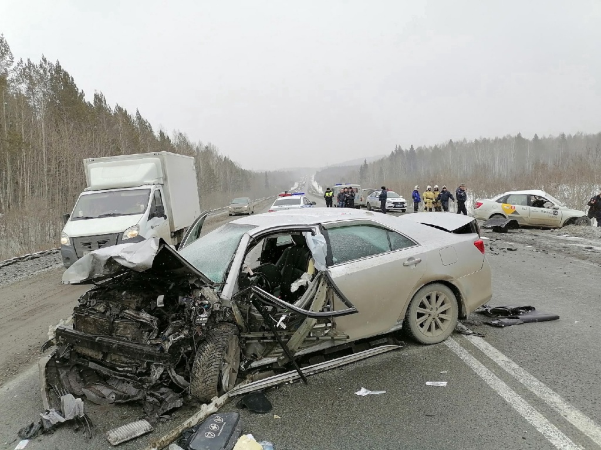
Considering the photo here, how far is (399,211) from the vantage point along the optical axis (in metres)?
27.4

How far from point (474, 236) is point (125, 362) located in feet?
13.1

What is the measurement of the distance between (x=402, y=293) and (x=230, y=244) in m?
1.82

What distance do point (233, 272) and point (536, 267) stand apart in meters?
7.34

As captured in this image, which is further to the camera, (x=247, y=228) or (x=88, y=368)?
(x=247, y=228)

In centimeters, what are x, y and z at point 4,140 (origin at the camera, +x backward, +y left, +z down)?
(-2583, 1995, -573)

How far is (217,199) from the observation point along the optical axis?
70938 millimetres

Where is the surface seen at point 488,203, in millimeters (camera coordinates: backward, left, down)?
(-15867, -7803, -889)

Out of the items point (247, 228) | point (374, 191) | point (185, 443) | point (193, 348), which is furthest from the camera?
point (374, 191)

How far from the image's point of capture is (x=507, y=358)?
150 inches

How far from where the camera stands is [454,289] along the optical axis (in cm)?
434

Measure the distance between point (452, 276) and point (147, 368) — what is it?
3212 mm

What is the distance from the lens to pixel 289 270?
4461mm

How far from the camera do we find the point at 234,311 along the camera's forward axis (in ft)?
10.6

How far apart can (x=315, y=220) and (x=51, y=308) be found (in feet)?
17.5

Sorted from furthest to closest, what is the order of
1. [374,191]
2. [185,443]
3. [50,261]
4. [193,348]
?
[374,191], [50,261], [193,348], [185,443]

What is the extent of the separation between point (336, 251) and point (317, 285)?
459 millimetres

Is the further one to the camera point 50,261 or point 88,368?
point 50,261

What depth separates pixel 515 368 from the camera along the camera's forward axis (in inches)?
141

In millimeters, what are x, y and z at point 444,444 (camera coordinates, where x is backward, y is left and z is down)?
(-2564, -966, 1474)

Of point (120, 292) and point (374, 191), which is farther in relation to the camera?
point (374, 191)

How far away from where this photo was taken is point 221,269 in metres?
3.51

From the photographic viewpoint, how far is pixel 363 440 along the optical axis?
2639 mm
